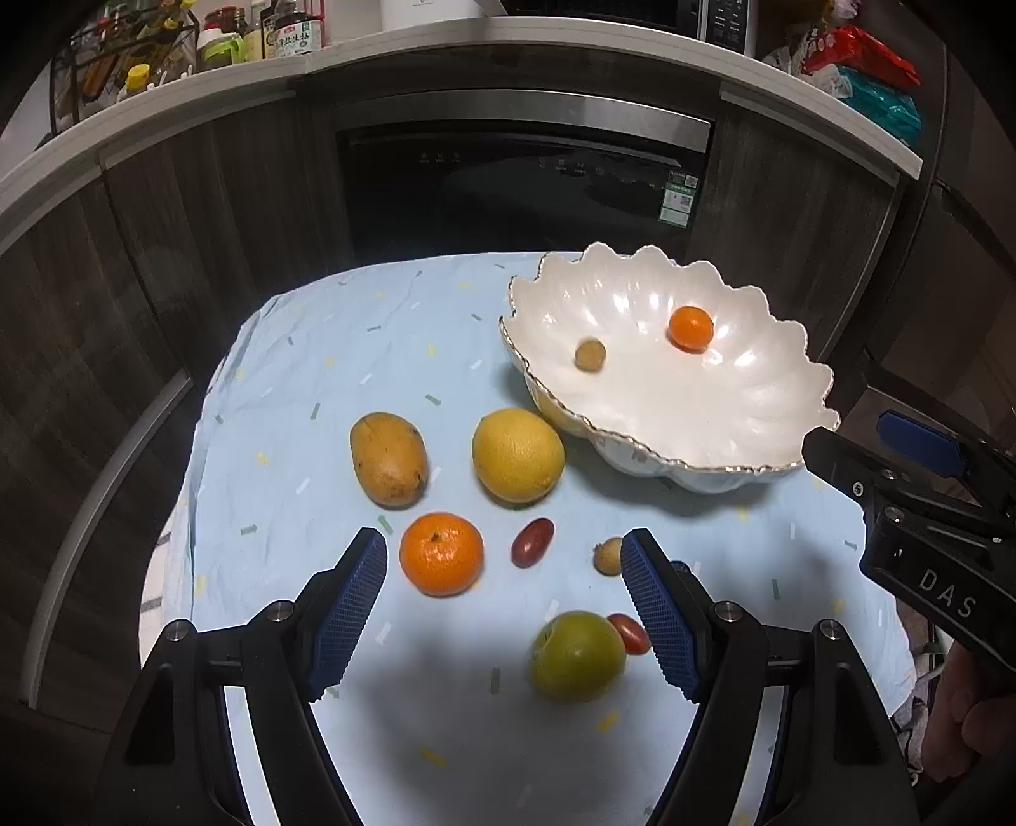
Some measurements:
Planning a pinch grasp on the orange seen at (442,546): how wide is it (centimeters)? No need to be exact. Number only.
4

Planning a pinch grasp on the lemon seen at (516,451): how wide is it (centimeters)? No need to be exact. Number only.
5

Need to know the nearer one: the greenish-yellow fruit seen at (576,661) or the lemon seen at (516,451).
greenish-yellow fruit

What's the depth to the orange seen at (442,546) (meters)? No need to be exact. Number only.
0.19

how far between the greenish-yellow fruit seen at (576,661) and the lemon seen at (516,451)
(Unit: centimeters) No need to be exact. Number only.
12

